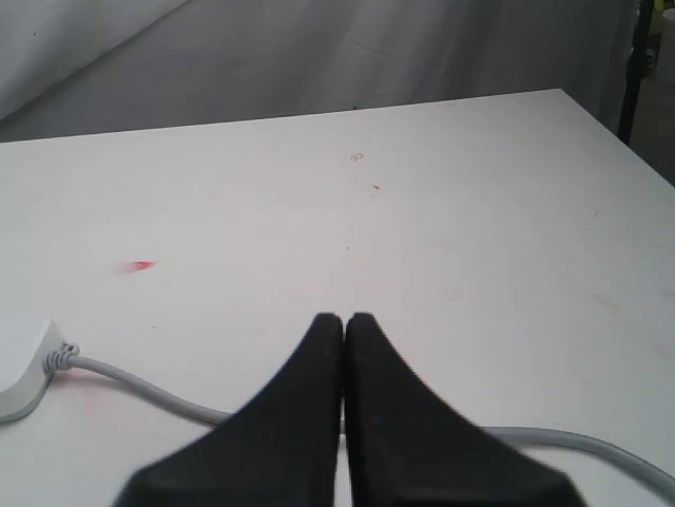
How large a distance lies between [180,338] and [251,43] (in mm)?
653

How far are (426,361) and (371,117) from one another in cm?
38.8

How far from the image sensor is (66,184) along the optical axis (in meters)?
0.564

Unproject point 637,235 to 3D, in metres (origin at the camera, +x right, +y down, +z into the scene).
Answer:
(0.240, 0.003, 0.418)

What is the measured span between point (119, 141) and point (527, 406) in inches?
21.81

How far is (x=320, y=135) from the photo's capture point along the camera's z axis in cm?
61.5

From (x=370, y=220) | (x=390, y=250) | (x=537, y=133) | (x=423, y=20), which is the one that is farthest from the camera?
(x=423, y=20)

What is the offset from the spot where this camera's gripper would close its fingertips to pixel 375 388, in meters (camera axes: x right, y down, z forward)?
(0.005, -0.009, -0.037)

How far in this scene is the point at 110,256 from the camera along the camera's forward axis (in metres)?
0.448

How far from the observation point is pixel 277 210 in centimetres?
48.7

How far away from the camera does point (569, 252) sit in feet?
1.332

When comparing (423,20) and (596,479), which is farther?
(423,20)

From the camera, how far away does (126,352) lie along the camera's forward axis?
0.356m

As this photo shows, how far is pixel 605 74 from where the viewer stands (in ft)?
3.097

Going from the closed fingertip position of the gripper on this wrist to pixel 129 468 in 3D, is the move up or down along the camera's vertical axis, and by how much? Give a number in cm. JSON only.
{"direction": "down", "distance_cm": 9.5}

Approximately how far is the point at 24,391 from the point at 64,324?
0.253 ft

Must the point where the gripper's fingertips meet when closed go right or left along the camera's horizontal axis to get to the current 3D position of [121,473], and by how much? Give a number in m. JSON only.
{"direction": "left", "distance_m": 0.118}

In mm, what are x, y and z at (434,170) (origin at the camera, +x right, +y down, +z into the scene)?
(99, -62, 526)

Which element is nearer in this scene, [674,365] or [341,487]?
[341,487]

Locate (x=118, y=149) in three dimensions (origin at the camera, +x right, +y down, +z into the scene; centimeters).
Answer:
(-26.1, -9.8, 62.6)

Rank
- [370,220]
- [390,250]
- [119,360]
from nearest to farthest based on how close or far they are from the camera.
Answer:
1. [119,360]
2. [390,250]
3. [370,220]

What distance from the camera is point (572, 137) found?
558 mm

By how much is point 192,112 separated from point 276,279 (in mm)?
623

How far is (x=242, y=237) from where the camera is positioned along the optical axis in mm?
456

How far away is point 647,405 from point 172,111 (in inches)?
33.35

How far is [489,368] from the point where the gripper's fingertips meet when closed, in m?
0.229

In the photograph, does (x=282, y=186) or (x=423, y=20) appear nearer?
(x=282, y=186)
